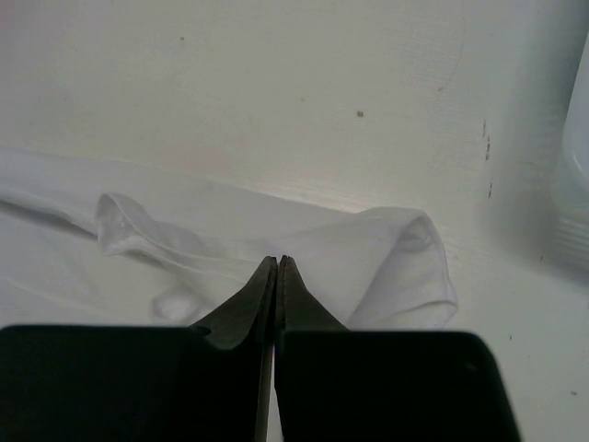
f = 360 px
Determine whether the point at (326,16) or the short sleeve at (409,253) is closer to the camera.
The short sleeve at (409,253).
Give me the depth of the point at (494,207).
Roughly 284 millimeters.
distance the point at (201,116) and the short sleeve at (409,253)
Roughly 231 millimeters.
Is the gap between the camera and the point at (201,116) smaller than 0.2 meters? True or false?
False.
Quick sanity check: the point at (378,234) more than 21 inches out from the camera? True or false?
False.
